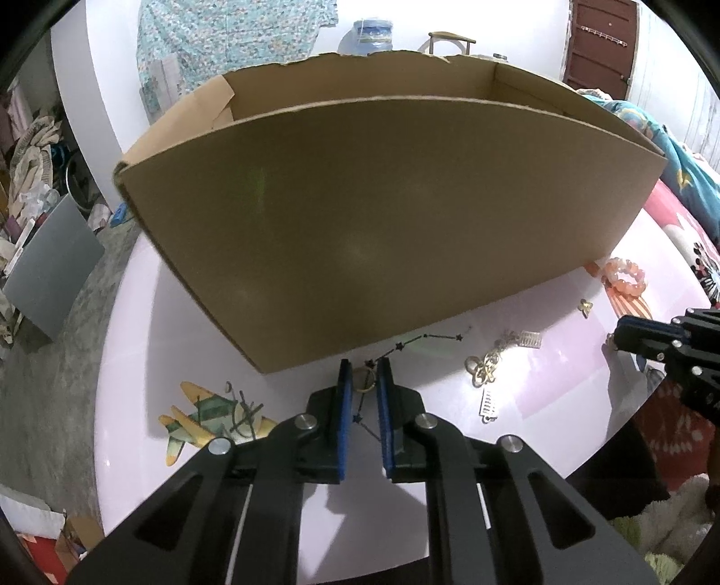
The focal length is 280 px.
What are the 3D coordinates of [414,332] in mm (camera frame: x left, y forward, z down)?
(-29, 144, 16)

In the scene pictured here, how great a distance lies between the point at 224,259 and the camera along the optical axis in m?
0.066

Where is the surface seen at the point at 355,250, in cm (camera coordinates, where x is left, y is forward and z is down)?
(0.1, 7.9, -1.5)

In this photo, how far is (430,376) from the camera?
0.428ft

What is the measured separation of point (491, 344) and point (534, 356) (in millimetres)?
29

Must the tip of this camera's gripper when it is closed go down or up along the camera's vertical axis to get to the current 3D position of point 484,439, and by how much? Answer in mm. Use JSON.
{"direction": "down", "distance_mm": 30}

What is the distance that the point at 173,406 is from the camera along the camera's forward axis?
0.395ft

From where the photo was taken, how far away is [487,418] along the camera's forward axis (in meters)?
0.116

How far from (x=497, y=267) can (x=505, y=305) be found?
0.158ft

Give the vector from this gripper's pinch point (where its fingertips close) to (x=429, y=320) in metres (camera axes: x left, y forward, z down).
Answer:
(-0.037, 0.010, -0.025)

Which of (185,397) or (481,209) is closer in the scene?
(481,209)

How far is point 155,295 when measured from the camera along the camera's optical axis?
0.165 metres

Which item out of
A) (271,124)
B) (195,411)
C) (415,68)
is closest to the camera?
(271,124)

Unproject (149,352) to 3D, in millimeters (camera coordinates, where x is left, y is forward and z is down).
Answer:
(136, 139, 32)

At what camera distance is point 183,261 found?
6.2 cm

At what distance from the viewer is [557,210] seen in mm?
92

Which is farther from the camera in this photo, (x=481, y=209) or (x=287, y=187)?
(x=481, y=209)

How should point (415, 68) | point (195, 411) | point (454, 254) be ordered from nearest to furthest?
point (454, 254) → point (195, 411) → point (415, 68)

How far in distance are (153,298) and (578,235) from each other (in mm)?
284

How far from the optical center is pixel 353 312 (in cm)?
10.7

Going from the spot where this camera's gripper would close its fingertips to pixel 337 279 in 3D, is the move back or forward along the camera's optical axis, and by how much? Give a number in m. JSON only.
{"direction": "back", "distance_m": 0.043}

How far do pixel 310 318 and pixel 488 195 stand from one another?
75mm

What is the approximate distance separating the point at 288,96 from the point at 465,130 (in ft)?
0.732

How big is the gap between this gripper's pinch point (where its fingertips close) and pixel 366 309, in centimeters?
3.9

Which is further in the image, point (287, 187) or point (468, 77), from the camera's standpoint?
point (468, 77)

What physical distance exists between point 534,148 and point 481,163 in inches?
0.85

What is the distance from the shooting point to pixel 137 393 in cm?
12.3
